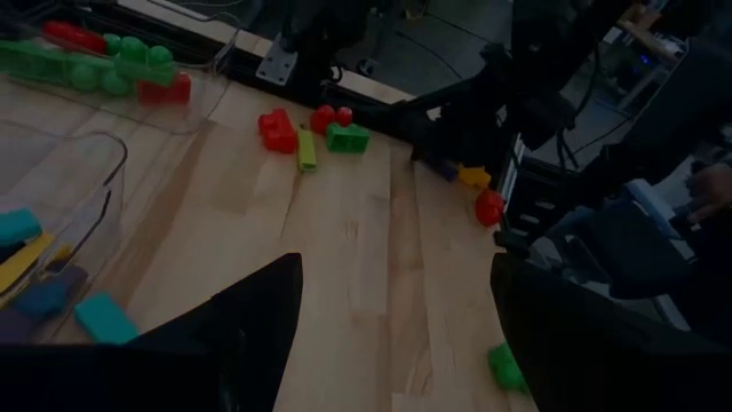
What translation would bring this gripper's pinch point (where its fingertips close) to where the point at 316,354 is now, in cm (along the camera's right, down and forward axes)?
(-6.0, 11.9, 24.2)

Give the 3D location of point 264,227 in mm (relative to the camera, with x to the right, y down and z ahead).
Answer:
(-120, 20, 427)

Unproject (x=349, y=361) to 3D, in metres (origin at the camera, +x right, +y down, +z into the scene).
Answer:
(-0.019, 0.147, 0.359)

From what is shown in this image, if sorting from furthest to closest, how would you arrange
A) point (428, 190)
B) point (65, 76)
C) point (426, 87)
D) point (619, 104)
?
point (619, 104) > point (426, 87) > point (428, 190) > point (65, 76)

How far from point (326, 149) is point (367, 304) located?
261 millimetres

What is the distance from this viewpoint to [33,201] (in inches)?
13.64

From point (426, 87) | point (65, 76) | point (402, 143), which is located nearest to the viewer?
point (65, 76)

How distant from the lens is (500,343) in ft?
1.453

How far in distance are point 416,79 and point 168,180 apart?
2.823m

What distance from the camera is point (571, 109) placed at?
0.506m

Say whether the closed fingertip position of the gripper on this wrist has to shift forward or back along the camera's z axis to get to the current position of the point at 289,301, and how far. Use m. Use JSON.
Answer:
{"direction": "back", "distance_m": 0.017}

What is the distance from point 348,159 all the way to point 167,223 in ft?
0.899

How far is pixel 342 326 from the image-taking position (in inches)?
14.99

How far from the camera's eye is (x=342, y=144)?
1.869 ft

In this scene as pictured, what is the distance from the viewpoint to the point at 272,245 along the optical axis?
414mm

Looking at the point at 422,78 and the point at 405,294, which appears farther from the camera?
the point at 422,78

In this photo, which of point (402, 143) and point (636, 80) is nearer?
point (402, 143)

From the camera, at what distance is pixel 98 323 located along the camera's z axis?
288mm

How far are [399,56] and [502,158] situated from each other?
2.822 metres

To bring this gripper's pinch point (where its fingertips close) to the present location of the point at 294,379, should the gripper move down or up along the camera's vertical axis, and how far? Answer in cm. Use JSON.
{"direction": "down", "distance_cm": 13.3}

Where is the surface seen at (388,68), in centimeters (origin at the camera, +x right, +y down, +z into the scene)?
(15.8, -112.7, 295.0)

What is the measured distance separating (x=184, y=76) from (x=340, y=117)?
0.224m

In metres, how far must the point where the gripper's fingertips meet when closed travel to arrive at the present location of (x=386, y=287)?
0.334

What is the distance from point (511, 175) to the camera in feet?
2.104

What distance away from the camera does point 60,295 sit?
0.961 feet

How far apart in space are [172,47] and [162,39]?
0.087 ft
